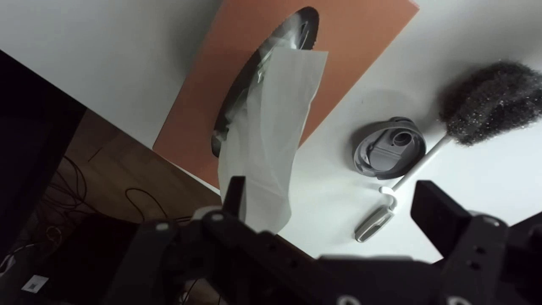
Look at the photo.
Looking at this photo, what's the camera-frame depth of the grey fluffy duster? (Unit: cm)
29.5 centimeters.
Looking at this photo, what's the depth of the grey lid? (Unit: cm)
38.4 centimeters.
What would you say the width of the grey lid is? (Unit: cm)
9.2 centimeters.
